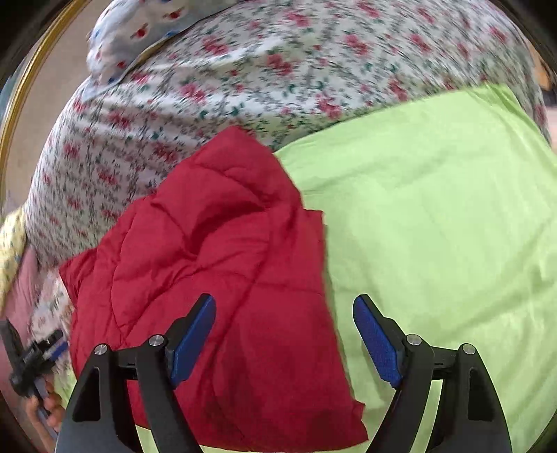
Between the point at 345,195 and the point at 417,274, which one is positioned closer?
the point at 417,274

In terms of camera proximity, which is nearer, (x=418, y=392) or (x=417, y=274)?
(x=418, y=392)

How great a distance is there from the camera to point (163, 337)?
69 millimetres

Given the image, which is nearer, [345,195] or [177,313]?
[177,313]

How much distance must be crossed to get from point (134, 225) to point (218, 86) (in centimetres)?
25.0

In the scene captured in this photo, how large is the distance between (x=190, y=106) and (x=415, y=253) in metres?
0.358

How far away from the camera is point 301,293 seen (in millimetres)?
144

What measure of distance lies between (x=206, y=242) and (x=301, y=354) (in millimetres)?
114

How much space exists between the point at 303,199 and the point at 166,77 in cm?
30.6

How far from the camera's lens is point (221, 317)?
0.139 meters

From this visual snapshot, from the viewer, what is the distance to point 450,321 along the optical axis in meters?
0.117

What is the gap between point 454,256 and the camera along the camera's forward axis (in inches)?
5.65

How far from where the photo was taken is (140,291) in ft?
0.509

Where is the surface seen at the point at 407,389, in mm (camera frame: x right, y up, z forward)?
(39, -47, 45)

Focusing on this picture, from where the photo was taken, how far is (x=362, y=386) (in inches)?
4.95

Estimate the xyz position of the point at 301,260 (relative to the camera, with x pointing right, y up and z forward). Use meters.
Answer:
(0.014, -0.017, 0.160)

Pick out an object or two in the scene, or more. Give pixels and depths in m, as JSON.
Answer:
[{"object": "jacket", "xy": [216, 265], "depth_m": 0.164}, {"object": "green sheet", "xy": [435, 208], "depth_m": 0.176}]

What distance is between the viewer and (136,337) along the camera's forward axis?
127 millimetres
